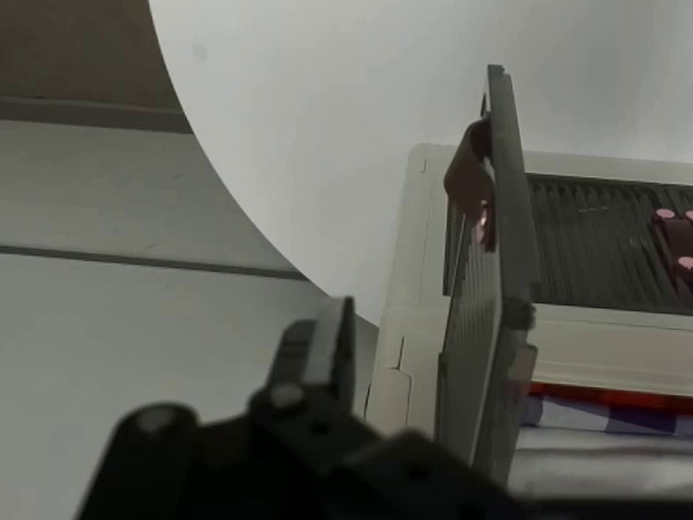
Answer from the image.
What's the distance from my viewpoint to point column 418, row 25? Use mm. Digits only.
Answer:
656
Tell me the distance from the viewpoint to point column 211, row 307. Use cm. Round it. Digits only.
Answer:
102
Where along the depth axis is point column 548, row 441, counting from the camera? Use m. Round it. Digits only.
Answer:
0.47
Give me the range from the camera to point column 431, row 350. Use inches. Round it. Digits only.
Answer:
18
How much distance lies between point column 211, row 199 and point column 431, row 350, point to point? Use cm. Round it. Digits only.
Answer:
87
